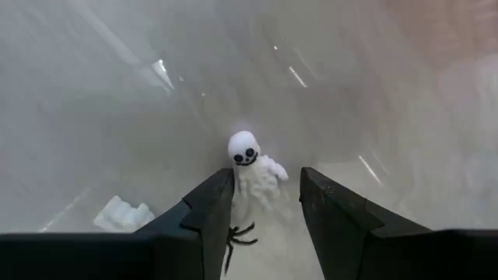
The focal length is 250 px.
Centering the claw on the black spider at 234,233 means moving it 1.7cm to the left and 2.7cm down.
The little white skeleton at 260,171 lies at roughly 10.5cm from the camera.
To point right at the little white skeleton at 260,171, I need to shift 0.5cm to the left and 0.6cm up.
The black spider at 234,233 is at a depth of 11.8cm.
